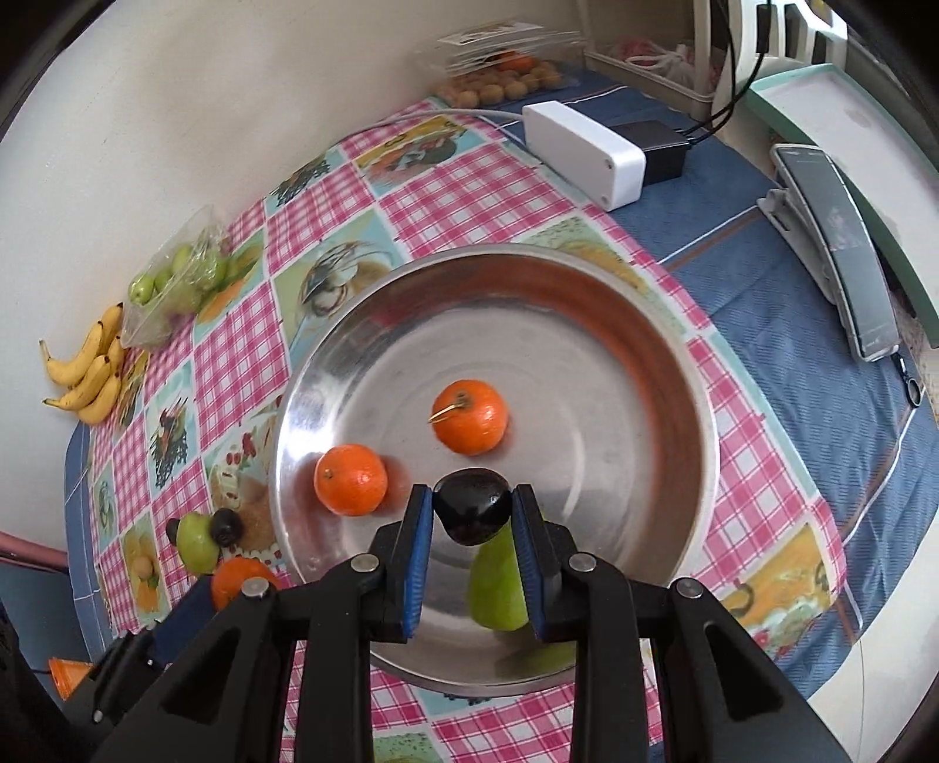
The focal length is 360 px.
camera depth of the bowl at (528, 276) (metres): 0.188
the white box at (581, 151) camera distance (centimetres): 19.3
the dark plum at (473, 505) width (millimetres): 27
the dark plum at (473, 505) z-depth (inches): 4.6
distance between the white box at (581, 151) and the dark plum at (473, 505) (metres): 0.233
